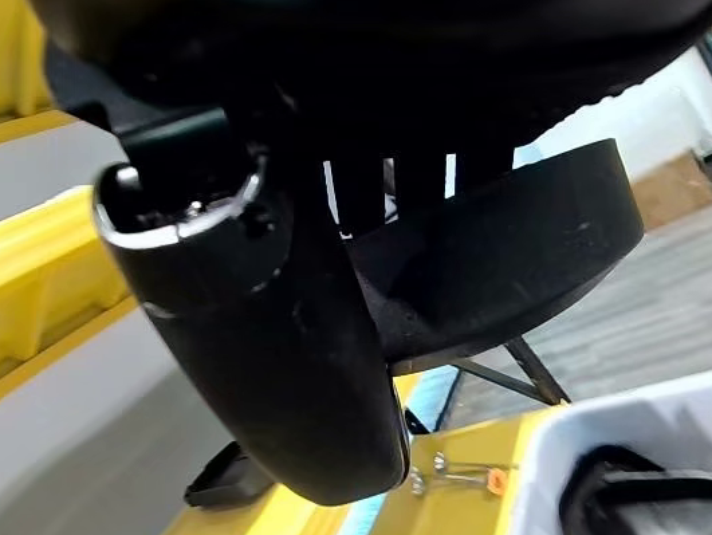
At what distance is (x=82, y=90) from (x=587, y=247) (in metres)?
0.087

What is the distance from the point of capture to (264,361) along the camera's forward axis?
0.202 feet

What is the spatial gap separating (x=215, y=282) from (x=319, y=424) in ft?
0.105

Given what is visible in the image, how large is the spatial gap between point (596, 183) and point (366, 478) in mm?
79

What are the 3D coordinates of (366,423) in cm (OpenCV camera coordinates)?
(0.2, 2.9, 7.3)

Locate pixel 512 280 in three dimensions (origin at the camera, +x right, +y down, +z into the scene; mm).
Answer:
(31, 3, 78)

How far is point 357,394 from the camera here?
0.227 ft

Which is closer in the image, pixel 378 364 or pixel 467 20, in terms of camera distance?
pixel 467 20

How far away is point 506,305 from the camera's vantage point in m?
0.077

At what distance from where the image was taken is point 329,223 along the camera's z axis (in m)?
0.066

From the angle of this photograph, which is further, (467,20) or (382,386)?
(382,386)

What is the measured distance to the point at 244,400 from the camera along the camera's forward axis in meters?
0.065

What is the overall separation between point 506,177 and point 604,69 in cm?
3.0

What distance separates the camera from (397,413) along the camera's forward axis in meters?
0.082

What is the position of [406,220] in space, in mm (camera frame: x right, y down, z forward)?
(10, -9, 83)

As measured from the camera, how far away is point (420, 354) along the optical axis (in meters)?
0.077

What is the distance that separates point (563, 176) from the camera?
8.5 centimetres

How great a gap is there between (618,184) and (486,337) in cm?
4.7

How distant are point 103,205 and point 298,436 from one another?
4.7 cm

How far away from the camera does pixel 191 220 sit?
0.054 meters

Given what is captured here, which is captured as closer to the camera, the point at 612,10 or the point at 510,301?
the point at 612,10
